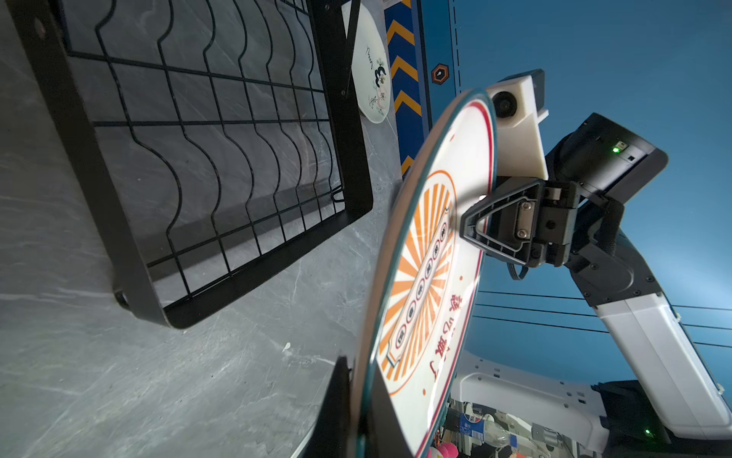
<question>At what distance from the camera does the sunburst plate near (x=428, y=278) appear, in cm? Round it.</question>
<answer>Approximately 15cm.</answer>
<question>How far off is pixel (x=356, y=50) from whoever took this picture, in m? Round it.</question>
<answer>Approximately 0.48m.</answer>
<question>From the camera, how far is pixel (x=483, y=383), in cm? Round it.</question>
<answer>Approximately 41cm.</answer>
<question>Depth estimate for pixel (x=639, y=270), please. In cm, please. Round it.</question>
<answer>Approximately 24cm.</answer>
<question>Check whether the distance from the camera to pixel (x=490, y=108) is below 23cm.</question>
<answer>Yes.</answer>
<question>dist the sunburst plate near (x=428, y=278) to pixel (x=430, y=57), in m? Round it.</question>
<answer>Approximately 0.68m.</answer>
